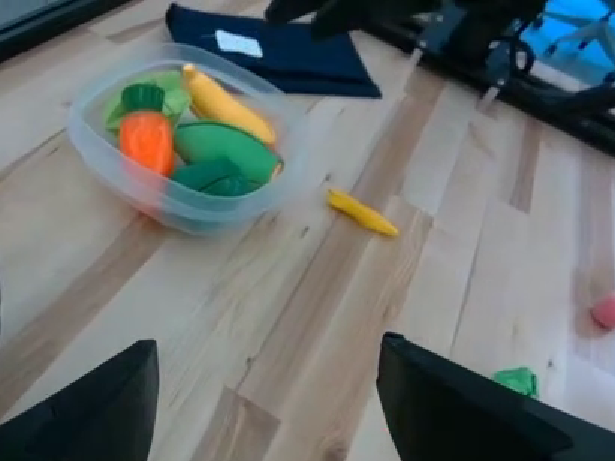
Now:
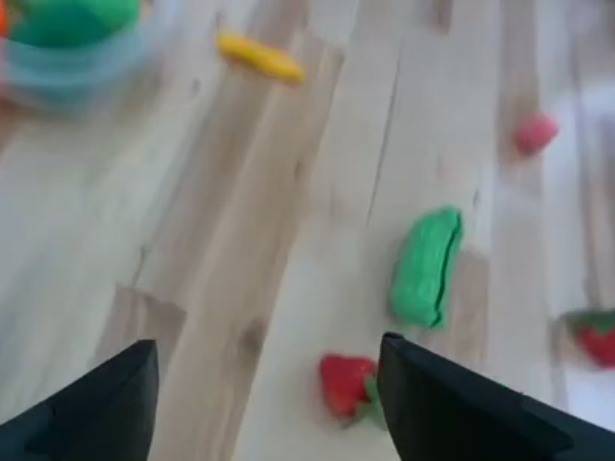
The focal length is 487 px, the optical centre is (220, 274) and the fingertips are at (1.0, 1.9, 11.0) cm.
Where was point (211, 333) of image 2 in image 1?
[299, 444]
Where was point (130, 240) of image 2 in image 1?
[240, 349]
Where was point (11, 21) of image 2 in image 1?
[175, 167]
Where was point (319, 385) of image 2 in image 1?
out of view
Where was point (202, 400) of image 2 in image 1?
out of view
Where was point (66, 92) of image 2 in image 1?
[206, 223]
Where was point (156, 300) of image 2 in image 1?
[255, 405]
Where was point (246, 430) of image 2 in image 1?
out of view
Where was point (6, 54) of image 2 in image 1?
[167, 189]
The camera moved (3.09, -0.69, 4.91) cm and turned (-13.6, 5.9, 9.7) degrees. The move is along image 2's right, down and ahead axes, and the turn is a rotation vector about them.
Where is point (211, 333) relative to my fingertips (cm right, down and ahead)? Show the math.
Match in image 1: (299, 444)
Lens distortion: small
Corrected for the turn = (299, 444) rotated by (13.6, -5.9, -9.7) degrees = (262, 311)
Parallax in x = 262 - 211 = 51 px
Pixels from centre = 262 - 220 = 42 px
Depth = (focal length · move right - pixels from centre · move ahead) / parallax = (487 · 3.09 - 42 · 4.91) / 51 = (1504.83 - 206.22) / 51 = 1298.61 / 51 = 25.5 cm
Right of the camera = (x - centre x) · depth / focal length = (211 - 220) · 25.5 / 487 = -0.5 cm
Down from the camera = (y - centre y) · depth / focal length = (333 - 274) · 25.5 / 487 = 3.1 cm
From the fingertips = (right, down, depth) - fingertips = (-0.5, 3.1, 25.5) - (1.0, 1.9, 11.0) = (-1.5, 1.2, 14.5) cm
Would closing now pinch that exact spot? no
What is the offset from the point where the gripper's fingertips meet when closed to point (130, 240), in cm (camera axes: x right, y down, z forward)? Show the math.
Match in image 1: (240, 349)
Lens distortion: small
Corrected for the turn = (240, 349) rotated by (13.6, -5.9, -9.7) degrees = (192, 233)
Parallax in x = 192 - 130 = 62 px
Pixels from centre = 192 - 220 = -28 px
Depth = (focal length · move right - pixels from centre · move ahead) / parallax = (487 · 3.09 - (-28) · 4.91) / 62 = (1504.83 - (-137.48)) / 62 = 1642.31 / 62 = 26.5 cm
Right of the camera = (x - centre x) · depth / focal length = (130 - 220) · 26.5 / 487 = -4.9 cm
Down from the camera = (y - centre y) · depth / focal length = (240 - 274) · 26.5 / 487 = -1.9 cm
From the fingertips = (right, down, depth) - fingertips = (-4.9, -1.9, 26.5) - (1.0, 1.9, 11.0) = (-5.9, -3.8, 15.5) cm
Would closing now pinch that exact spot? no
